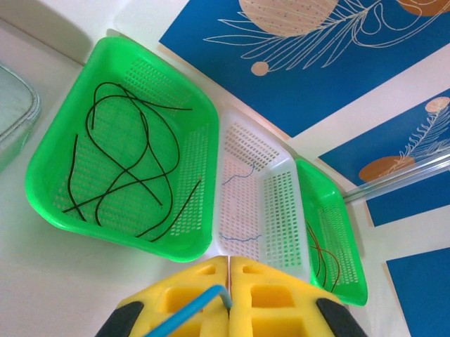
> Within the frame, could more equal-width items be lined up side by side to the left of the green basket at (129, 210) than to its right?
A) yes B) no
B
> Where would the green basket at (129, 210) land, bottom or top, once the image is given a quarter-turn clockwise?
A) top B) bottom
A
